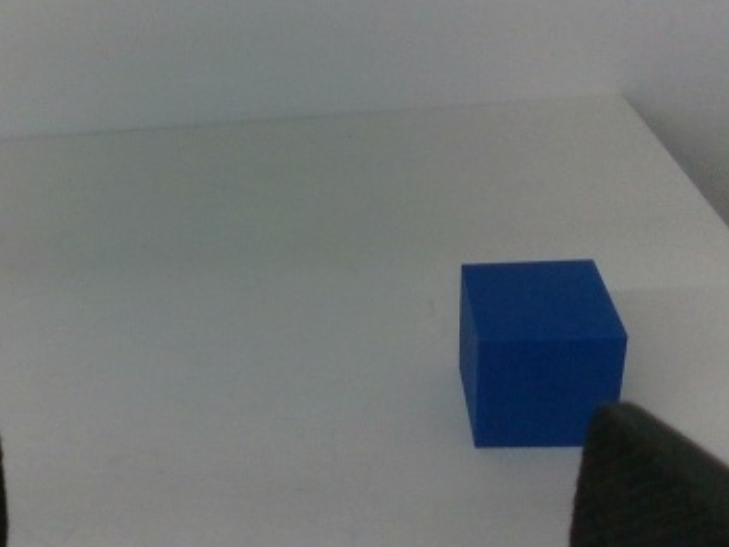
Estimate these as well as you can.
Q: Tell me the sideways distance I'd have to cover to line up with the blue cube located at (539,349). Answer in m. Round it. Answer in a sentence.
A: Laterally, the blue cube located at (539,349) lies away from the gripper tips by 0.10 m right.
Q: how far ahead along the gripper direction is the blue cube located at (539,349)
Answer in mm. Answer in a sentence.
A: Looking down the gripper's axis, the fingertips are behind the blue cube located at (539,349) by 192 mm.
